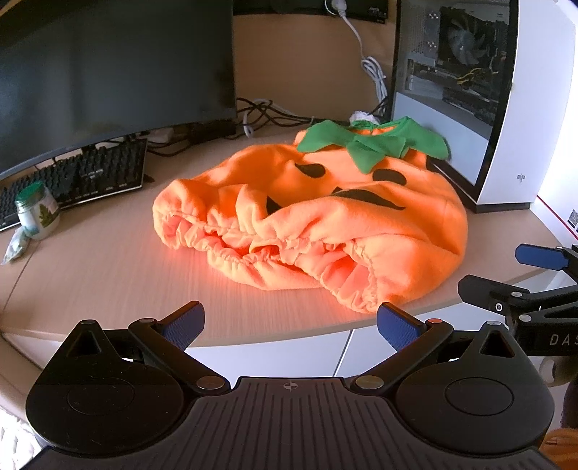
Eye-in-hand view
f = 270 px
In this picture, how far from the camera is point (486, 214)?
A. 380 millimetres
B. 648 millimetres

A

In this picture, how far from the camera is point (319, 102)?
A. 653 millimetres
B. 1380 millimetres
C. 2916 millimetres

A

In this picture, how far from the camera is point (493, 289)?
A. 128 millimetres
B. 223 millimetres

A

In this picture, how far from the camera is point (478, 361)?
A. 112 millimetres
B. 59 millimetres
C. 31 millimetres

B

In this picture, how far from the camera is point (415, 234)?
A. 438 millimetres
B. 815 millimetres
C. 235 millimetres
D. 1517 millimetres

C

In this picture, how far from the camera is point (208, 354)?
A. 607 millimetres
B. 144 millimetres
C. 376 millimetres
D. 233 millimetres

D

